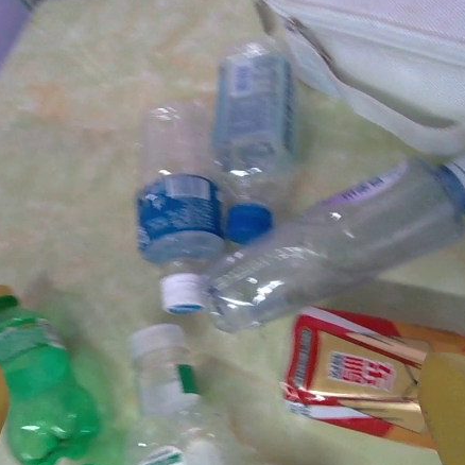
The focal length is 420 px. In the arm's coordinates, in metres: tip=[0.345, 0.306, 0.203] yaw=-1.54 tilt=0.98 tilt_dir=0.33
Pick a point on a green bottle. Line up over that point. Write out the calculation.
Green bottle: at (53, 417)
Spot straight below the gripper: (325, 406)
Gap right in the picture ≈ -0.181 m
Gap up in the picture ≈ 0.001 m
Picture right, in the arm's axes = (cos(yaw), sin(yaw)) = (cos(-1.54), sin(-1.54)) = (0.031, -1.000)
Picture up, in the arm's axes = (-sin(yaw), cos(yaw)) = (1.000, 0.031)
Move = gap right · picture right + gap up · picture up = -0.181 · (0.031, -1.000) + 0.001 · (1.000, 0.031) = (-0.005, 0.181) m
New position = tip + move = (0.345, 0.306) + (-0.005, 0.181) = (0.340, 0.487) m
Length of the move = √((-0.005)² + 0.181²) = 0.181 m
Lined up already (within 0.02 m)? 0.181 ≥ 0.02, so no
